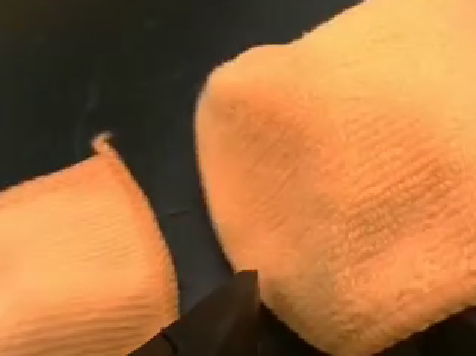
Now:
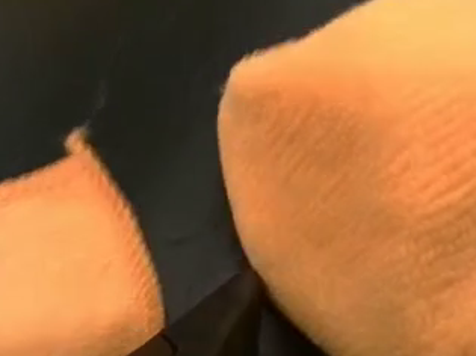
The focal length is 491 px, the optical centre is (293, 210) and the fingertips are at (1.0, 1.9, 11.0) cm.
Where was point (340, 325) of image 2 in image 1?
[286, 288]
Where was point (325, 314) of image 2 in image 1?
[276, 280]
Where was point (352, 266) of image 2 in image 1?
[297, 241]
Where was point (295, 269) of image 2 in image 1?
[255, 243]
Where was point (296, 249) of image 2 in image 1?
[257, 227]
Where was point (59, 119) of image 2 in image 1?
[57, 120]
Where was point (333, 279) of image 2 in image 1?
[283, 251]
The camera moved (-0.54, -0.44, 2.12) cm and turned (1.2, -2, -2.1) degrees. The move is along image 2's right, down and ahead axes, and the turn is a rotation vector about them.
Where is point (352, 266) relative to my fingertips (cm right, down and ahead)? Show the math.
Match in image 1: (297, 241)
Lens distortion: small
With the camera's turn undone = (297, 241) rotated by (-1.2, 2, 2.1) degrees = (313, 252)
Shift in x = 313 - 352 = -39 px
Pixels from centre = 313 - 293 = 20 px
Depth = (focal length * move right - pixels from centre * move ahead) / shift = (491 * (-0.54) - 20 * 2.12) / (-39) = (-265.14 - 42.4) / (-39) = -307.54 / (-39) = 7.9 cm
Right of the camera = (x - centre x) * depth / focal length = (352 - 293) * 7.9 / 491 = 0.9 cm
Down from the camera = (y - centre y) * depth / focal length = (266 - 210) * 7.9 / 491 = 0.9 cm
Offset = (right, down, depth) - fingertips = (0.9, 0.9, 7.9) - (1.0, 1.9, 11.0) = (-0.1, -1.0, -3.1) cm
Would closing now pinch that exact spot? no
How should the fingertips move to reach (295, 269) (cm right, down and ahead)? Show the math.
Match in image 1: (255, 243)
Lens distortion: small
With the camera's turn undone = (255, 243) rotated by (-1.2, 2, 2.1) degrees = (271, 252)
Shift in x = 271 - 295 = -24 px
Pixels from centre = 271 - 293 = -22 px
Depth = (focal length * move right - pixels from centre * move ahead) / shift = (491 * (-0.54) - (-22) * 2.12) / (-24) = (-265.14 - (-46.64)) / (-24) = -218.5 / (-24) = 9.1 cm
Right of the camera = (x - centre x) * depth / focal length = (295 - 293) * 9.1 / 491 = 0.0 cm
Down from the camera = (y - centre y) * depth / focal length = (269 - 210) * 9.1 / 491 = 1.1 cm
Offset = (right, down, depth) - fingertips = (0.0, 1.1, 9.1) - (1.0, 1.9, 11.0) = (-1.0, -0.8, -1.9) cm
Would closing now pinch that exact spot? maybe
